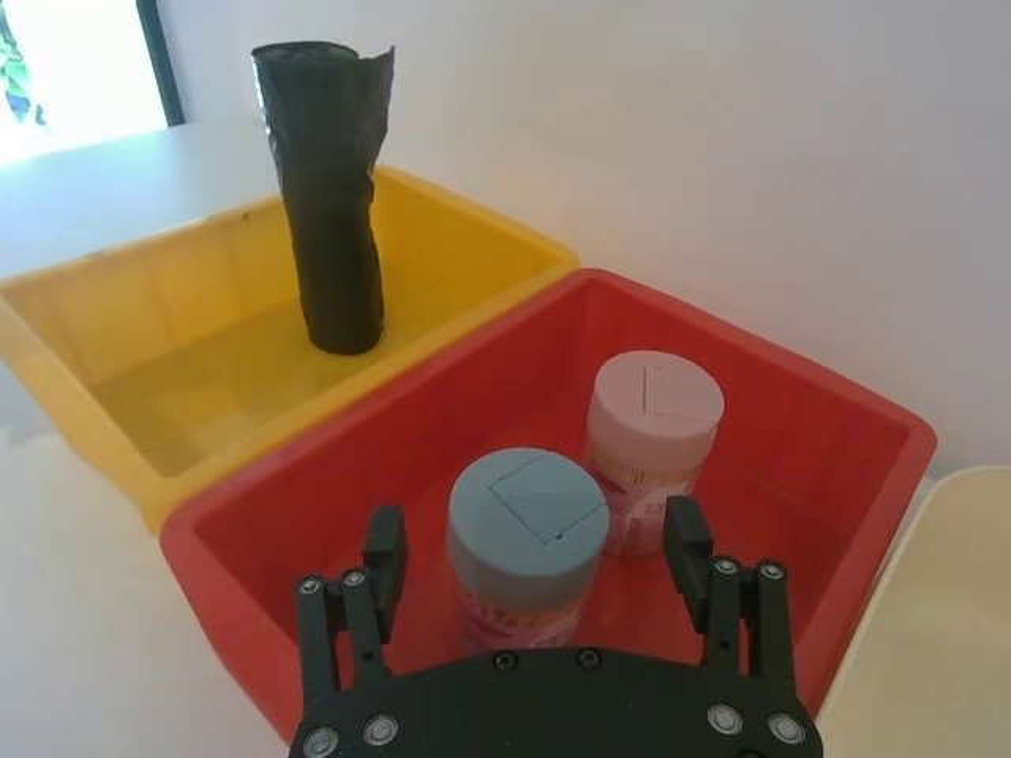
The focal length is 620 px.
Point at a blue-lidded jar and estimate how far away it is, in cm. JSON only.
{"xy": [525, 547], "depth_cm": 17.5}
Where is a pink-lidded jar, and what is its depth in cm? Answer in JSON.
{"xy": [654, 444], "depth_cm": 21.9}
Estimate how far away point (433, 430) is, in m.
0.270
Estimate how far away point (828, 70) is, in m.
0.263
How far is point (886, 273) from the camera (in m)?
0.283
